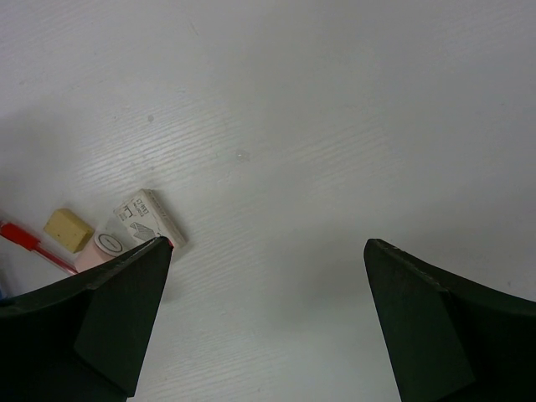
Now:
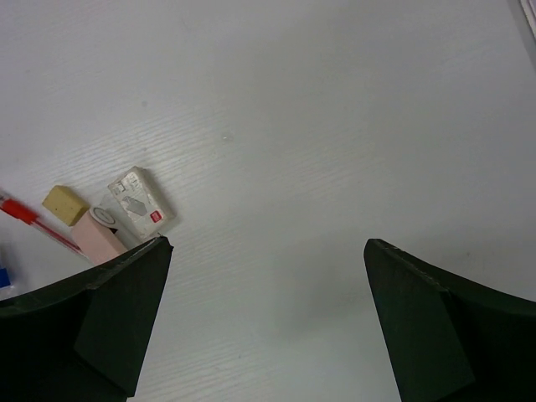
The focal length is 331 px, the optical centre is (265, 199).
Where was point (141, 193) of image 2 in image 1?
[150, 219]
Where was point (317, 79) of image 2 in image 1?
[342, 90]
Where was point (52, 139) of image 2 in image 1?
[52, 158]
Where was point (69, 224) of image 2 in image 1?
[73, 251]
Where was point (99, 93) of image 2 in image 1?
[101, 107]
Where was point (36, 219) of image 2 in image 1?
[37, 245]
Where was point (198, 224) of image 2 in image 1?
[211, 250]
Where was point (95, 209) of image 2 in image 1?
[100, 236]
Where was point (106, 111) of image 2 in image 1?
[109, 127]
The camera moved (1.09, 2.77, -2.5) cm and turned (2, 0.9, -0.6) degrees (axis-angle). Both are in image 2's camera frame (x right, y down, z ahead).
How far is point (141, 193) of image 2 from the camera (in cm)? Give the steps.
Match in image 1: (150, 219)
Lens distortion: small
With the camera's turn undone = (150, 219) rotated by (-2, -0.9, 0.6) degrees = (144, 230)
Shift in y = 230 - 193 = 37 px
Pixels from centre = 230 - 199 = 31 px
Depth = (focal length * move down - pixels from centre * move ahead) / shift = (331 * 2.77 - 31 * (-2.5)) / 37 = (916.87 - (-77.5)) / 37 = 994.37 / 37 = 26.9 cm
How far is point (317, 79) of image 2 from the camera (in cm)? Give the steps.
Match in image 1: (342, 90)
Lens distortion: small
With the camera's turn undone = (342, 90) rotated by (-2, -0.9, 0.6) degrees = (337, 104)
Shift in y = 104 - 79 = 25 px
Pixels from centre = 104 - 199 = -95 px
Depth = (focal length * move down - pixels from centre * move ahead) / shift = (331 * 2.77 - (-95) * (-2.5)) / 25 = (916.87 - 237.5) / 25 = 679.37 / 25 = 27.2 cm
